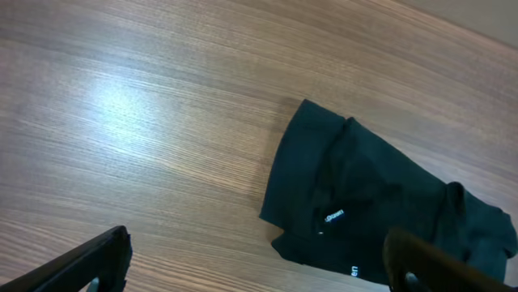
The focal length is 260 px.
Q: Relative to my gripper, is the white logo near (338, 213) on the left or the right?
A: right
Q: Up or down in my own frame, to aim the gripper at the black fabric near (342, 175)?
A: down
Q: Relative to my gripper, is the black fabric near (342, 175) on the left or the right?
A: right
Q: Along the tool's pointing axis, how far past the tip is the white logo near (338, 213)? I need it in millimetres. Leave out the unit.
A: 229
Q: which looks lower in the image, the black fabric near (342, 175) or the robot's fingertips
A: the robot's fingertips
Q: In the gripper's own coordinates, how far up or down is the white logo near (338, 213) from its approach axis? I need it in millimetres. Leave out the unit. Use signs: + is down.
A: 183
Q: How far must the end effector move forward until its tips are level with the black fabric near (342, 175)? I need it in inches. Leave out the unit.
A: 9.9
